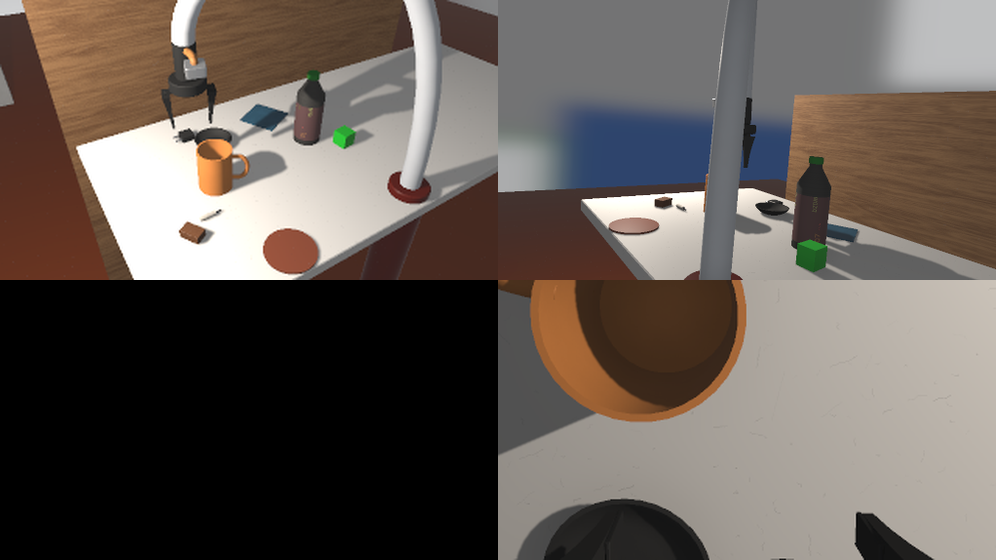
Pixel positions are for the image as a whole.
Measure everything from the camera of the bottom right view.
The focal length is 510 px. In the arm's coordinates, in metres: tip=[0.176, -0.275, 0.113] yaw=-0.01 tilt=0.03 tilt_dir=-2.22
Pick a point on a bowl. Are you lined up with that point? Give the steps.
Bowl: pixel (644, 551)
Where the gripper would land: (731, 427)
Gap right in the image ≈ -0.050 m
Gap up in the image ≈ -0.074 m
Image right, in the arm's axes = (cos(yaw), sin(yaw)) = (cos(-0.01), sin(-0.01)) = (1.000, -0.010)
Image up, in the arm's axes = (-sin(yaw), cos(yaw)) = (0.010, 1.000)
Move = gap right × image right + gap up × image up = -0.050 × (1.000, -0.010) + (-0.074) × (0.010, 1.000) = (-0.051, -0.073) m
Target = tip + move = (0.176, -0.275) + (-0.051, -0.073) = (0.125, -0.348) m
Distance to move = √((-0.051)² + (-0.073)²) = 0.089 m
Lined up (within 0.02 m)? 0.089 ≥ 0.02, so no
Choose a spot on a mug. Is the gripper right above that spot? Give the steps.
Mug: pixel (633, 310)
Where the gripper would land: (731, 427)
Gap right in the image ≈ -0.053 m
Gap up in the image ≈ 0.065 m
Image right, in the arm's axes = (cos(yaw), sin(yaw)) = (cos(-0.01), sin(-0.01)) = (1.000, -0.010)
Image up, in the arm's axes = (-sin(yaw), cos(yaw)) = (0.010, 1.000)
Move = gap right × image right + gap up × image up = -0.053 × (1.000, -0.010) + 0.065 × (0.010, 1.000) = (-0.052, 0.066) m
Target = tip + move = (0.176, -0.275) + (-0.052, 0.066) = (0.124, -0.209) m
Distance to move = √((-0.052)² + 0.066²) = 0.084 m
Lined up (within 0.02 m)? 0.084 ≥ 0.02, so no
